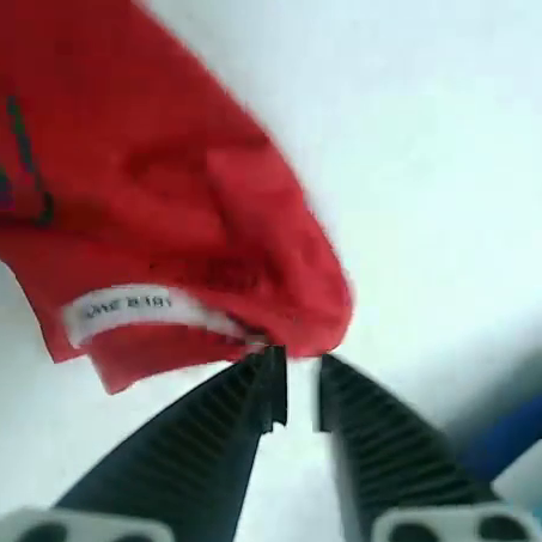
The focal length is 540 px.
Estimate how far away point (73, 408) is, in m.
0.230
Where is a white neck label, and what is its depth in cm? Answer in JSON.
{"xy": [123, 309], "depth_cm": 21.9}
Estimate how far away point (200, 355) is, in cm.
22.7
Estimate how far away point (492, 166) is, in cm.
24.2
